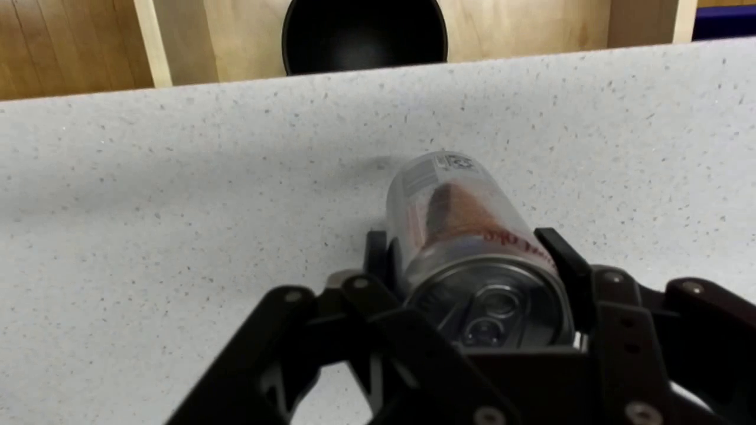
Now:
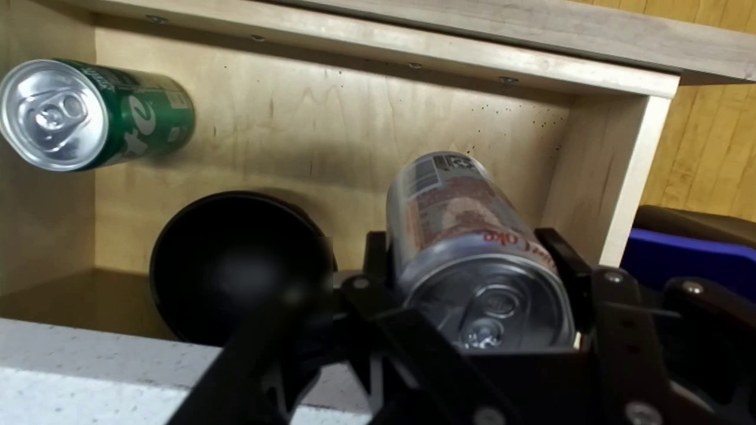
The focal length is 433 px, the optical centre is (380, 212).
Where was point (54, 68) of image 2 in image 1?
out of view
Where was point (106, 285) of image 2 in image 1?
hidden
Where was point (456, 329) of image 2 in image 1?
moved
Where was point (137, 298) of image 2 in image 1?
hidden
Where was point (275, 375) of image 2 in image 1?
on the gripper
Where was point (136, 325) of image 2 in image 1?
hidden
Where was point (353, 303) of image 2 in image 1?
on the gripper
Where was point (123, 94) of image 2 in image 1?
out of view
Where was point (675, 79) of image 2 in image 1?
out of view
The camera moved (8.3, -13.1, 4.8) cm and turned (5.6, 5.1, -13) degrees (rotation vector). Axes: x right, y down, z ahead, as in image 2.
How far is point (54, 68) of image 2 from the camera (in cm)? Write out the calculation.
Match in image 1: out of view, so can't triangulate
Depth ≈ 20.6 cm
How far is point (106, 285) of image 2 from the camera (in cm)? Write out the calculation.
Match in image 1: hidden, so can't triangulate
Depth ≈ 32.7 cm
